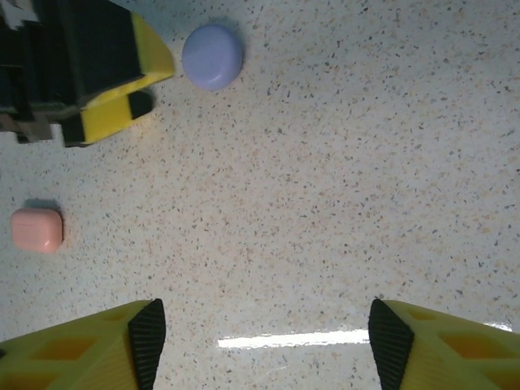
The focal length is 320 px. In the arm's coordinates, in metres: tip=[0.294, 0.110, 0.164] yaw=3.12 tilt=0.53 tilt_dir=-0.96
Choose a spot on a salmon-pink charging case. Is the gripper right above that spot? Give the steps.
Salmon-pink charging case: pixel (36, 227)
Where the gripper would land: (332, 235)
Offset right in the picture ≈ -0.288 m
Offset up in the picture ≈ -0.001 m
Picture right, in the arm's axes = (cos(yaw), sin(yaw)) = (cos(3.12), sin(3.12)) = (-1.000, 0.022)
Picture up, in the arm's axes = (-sin(yaw), cos(yaw)) = (-0.022, -1.000)
Move = offset right · picture right + offset up · picture up = -0.288 · (-1.000, 0.022) + (-0.001) · (-0.022, -1.000) = (0.288, -0.005) m
Goal = tip + move = (0.294, 0.110) + (0.288, -0.005) = (0.582, 0.105) m
Distance to move = √(0.288² + (-0.005)²) = 0.288 m
Lined up (within 0.02 m)? 0.288 ≥ 0.02, so no
